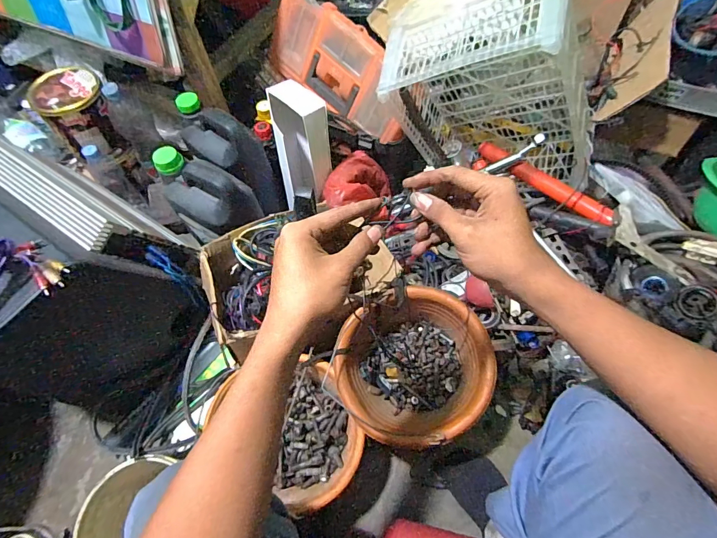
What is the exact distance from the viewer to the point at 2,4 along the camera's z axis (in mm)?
843

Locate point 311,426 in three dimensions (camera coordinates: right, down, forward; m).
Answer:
(-0.082, 0.275, 0.685)

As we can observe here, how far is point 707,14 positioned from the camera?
0.847m

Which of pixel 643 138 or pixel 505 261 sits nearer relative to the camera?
pixel 505 261

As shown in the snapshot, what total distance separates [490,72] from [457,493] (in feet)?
2.653

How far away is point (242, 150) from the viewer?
80.4 centimetres

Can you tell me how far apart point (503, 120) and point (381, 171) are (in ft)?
1.000

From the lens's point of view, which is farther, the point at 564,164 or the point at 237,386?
the point at 564,164

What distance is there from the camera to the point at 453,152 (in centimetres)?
90.7

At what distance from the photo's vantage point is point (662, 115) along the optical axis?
0.909 metres

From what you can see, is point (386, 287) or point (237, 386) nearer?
point (237, 386)

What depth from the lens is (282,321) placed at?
319 millimetres

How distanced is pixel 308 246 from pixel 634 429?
311mm

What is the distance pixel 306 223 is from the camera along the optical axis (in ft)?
1.132

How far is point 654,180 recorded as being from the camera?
975 millimetres

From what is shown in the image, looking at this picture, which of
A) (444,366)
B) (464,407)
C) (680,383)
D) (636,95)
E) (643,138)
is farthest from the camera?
(643,138)

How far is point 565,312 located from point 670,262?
53.4cm

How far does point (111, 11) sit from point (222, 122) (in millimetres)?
265

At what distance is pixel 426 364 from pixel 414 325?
0.270 ft

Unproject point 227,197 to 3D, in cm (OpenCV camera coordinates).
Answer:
(-23.9, -13.1, 71.4)

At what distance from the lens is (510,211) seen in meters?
0.332

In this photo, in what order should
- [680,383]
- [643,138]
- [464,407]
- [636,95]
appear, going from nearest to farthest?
1. [680,383]
2. [464,407]
3. [636,95]
4. [643,138]

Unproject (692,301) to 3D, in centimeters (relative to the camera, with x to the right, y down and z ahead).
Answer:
(56.1, 5.5, 65.6)
